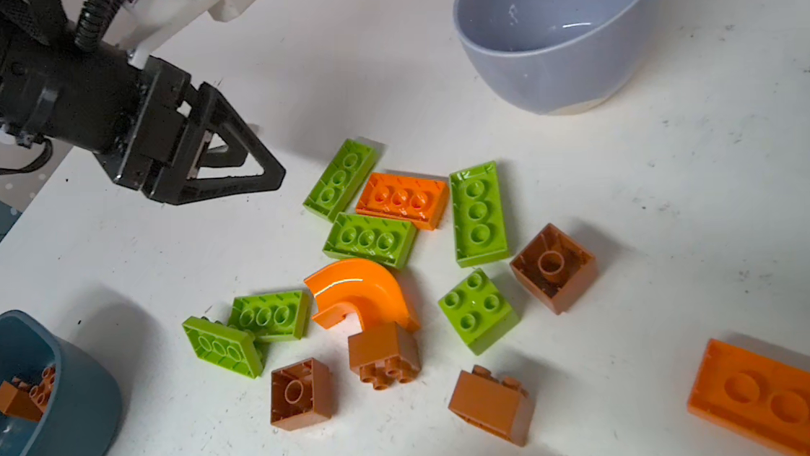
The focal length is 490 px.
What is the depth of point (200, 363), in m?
0.375
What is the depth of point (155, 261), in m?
0.461
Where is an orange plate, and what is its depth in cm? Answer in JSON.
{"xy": [806, 415], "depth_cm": 19.2}
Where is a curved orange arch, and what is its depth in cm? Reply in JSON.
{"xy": [354, 285], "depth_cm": 32.6}
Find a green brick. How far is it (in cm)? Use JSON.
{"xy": [478, 313], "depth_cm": 26.8}
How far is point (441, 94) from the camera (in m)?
0.391
